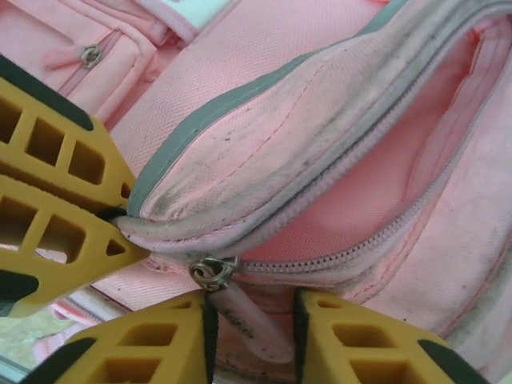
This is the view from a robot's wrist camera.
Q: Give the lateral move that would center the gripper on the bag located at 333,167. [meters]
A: Right 0.019 meters
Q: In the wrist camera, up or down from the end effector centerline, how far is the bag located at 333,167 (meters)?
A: Up 0.043 meters
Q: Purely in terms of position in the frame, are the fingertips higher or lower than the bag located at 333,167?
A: Lower
